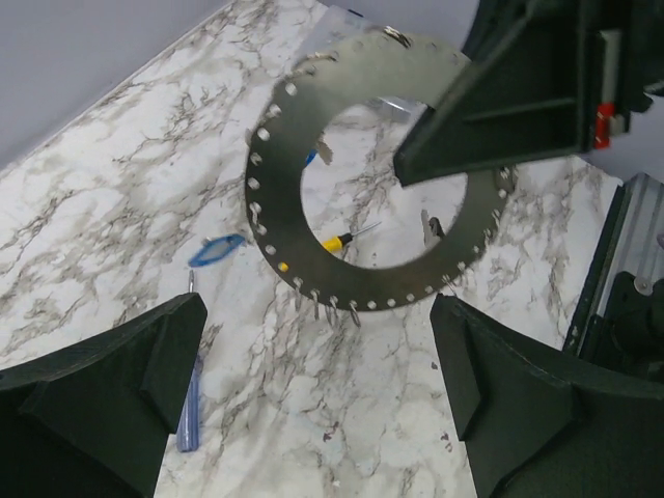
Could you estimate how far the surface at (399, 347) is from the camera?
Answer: about 49.3 centimeters
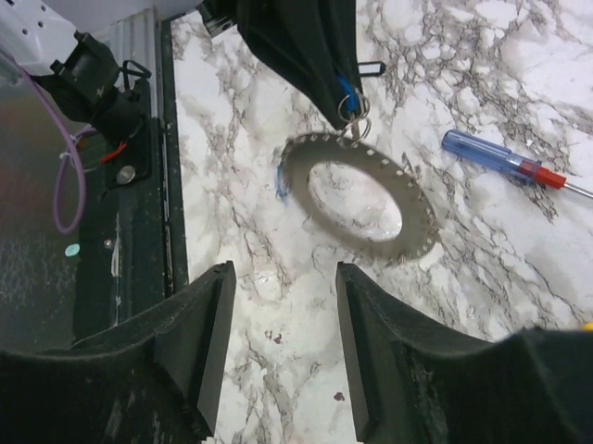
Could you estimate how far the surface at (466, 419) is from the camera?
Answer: about 4.4 centimeters
